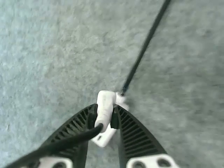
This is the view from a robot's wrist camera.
Find how much deeper the spot at pixel (22, 155) is than the spot at pixel (94, 81) in this image. (Unit: inches)
1.5 inches
For the white outlet socket located at (101, 137) and the white two-prong plug located at (105, 102), whose distance to the camera is larger?
the white outlet socket
Is the spot at pixel (197, 117) nearer than 9 inches to the camera or not? Return a boolean.
true
the camera and the spot at pixel (183, 119) more than 10 inches apart? Return a boolean.
false
From where this photo was taken, how far away is the spot at pixel (22, 15)? (Unit: inches)
9.9 inches
Report the depth value at the spot at pixel (157, 21). (Unit: inches)
6.7 inches
Let me know the depth of the spot at pixel (189, 69). (Unit: inches)
6.2 inches
